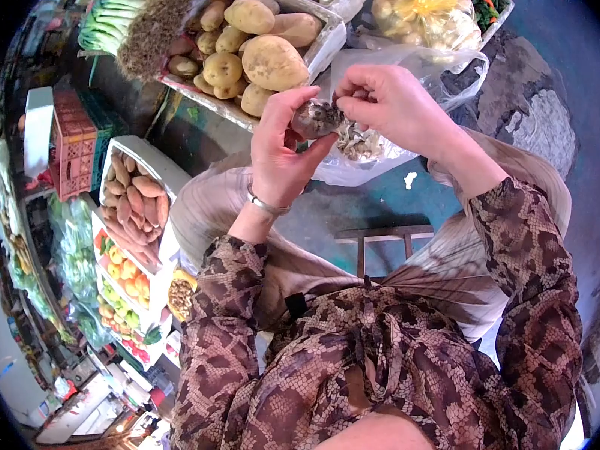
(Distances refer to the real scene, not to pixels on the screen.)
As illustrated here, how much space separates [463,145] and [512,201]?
0.072 metres

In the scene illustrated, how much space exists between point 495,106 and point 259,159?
2.392 ft

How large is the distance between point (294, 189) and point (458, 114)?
55.2cm

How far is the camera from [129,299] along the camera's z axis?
87.6 cm

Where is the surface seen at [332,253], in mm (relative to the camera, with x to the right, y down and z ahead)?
(110, 96, 771)

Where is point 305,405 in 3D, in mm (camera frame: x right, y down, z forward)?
(3, 165, 163)

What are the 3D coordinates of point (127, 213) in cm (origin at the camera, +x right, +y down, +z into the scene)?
(-54.0, -3.7, 57.1)

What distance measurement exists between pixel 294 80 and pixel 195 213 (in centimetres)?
27.0

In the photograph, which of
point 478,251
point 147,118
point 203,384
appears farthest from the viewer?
point 147,118

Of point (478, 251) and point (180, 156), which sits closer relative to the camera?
point (478, 251)

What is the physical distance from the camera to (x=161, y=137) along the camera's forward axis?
888 millimetres

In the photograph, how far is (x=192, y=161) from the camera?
862 mm

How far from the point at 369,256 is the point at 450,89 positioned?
599 millimetres

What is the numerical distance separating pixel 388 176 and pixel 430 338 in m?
0.544

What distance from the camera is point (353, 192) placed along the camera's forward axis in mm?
696

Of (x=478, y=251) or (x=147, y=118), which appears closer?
(x=478, y=251)

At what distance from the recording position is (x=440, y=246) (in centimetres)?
31.0

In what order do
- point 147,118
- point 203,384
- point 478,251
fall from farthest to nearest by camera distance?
point 147,118 > point 478,251 > point 203,384

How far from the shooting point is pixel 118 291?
34.11 inches

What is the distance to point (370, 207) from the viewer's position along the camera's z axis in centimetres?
69.0

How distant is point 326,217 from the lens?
2.429 ft

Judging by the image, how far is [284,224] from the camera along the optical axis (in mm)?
799

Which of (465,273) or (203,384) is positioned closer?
(203,384)
